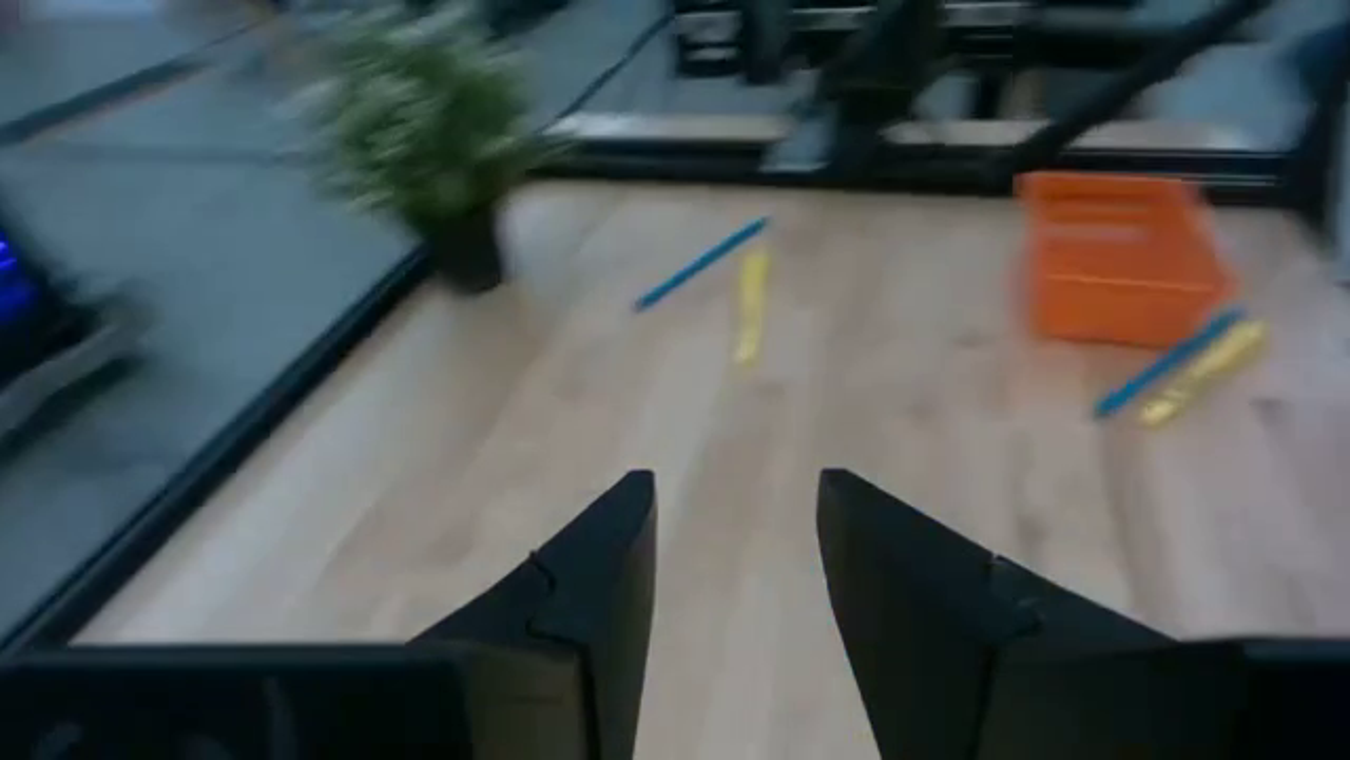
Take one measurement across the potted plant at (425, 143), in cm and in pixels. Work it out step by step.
Actual size ≈ 14.5 cm
Edges: (375, 209), (499, 49)
Size in pixels = √((499 − 375)² + (209 − 49)²) = 202 px
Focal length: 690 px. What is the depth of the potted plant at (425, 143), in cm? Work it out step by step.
Distance from the camera = focal length × actual size / size in pixels = 690 × 14.5 / 202 = 49.5 cm
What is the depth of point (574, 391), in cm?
48.3
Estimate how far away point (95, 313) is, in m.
2.062
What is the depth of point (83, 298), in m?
2.055
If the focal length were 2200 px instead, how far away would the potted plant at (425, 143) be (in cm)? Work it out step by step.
Distance from the camera = focal length × actual size / size in pixels = 2200 × 14.5 / 202 = 157.9 cm
